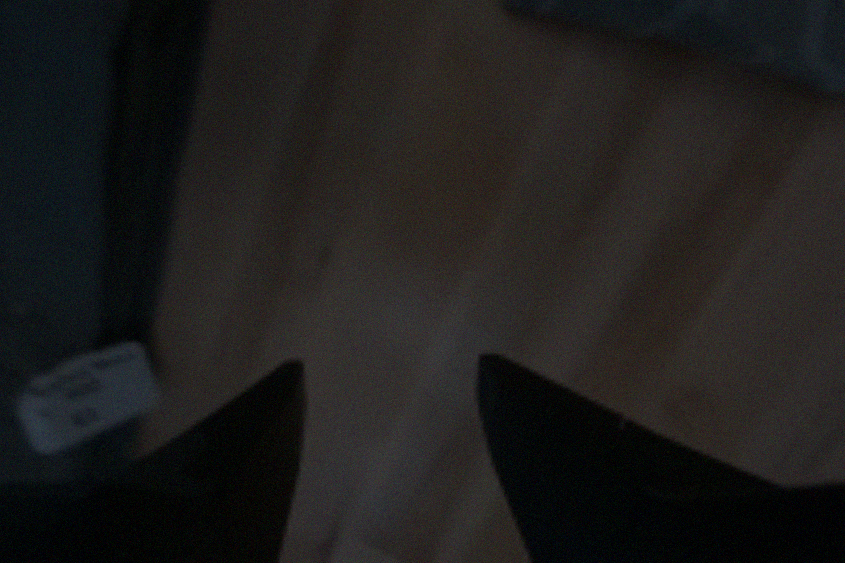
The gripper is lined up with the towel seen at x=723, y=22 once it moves 123 mm right and 83 mm up.
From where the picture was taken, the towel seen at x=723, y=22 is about 180 mm away.
